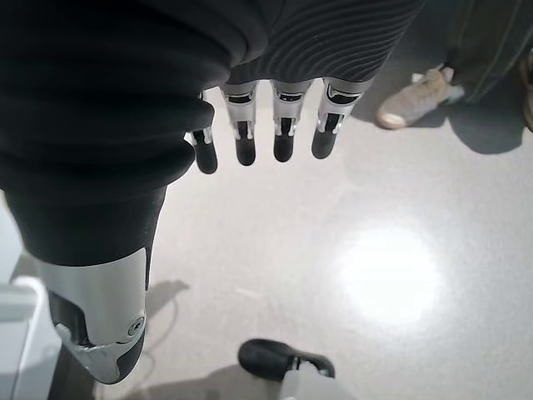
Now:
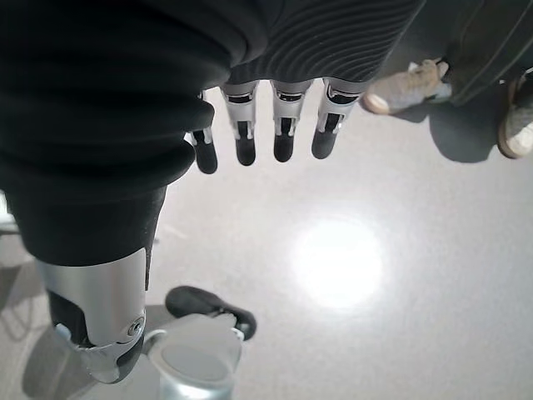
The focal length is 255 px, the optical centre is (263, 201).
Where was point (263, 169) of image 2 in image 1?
[299, 208]
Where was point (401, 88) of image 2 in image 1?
[412, 101]
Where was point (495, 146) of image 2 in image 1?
[525, 128]
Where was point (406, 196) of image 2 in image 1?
[450, 201]
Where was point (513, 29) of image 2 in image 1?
[510, 25]
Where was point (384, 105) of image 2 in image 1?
[400, 120]
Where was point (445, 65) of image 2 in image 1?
[450, 69]
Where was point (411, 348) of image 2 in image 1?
[506, 362]
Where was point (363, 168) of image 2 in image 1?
[397, 184]
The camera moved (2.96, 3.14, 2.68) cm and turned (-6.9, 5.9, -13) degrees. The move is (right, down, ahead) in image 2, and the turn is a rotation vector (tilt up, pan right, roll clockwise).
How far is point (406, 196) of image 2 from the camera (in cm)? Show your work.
Match in image 1: (450, 201)
Lens distortion: small
With the camera's turn undone = (450, 201) rotated by (6.9, -5.9, 13) degrees = (411, 208)
Shift in y = 208 - 196 = 12 px
Pixels from centre = 208 - 201 = 7 px
Depth = (focal length × move down - pixels from centre × move ahead) / shift = (255 × 3.14 - 7 × 2.68) / 12 = (800.7 - 18.76) / 12 = 781.94 / 12 = 65.2 cm
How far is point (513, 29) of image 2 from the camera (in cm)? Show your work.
Match in image 1: (510, 25)
Lens distortion: too large to triangulate
Depth ≈ 43.3 cm
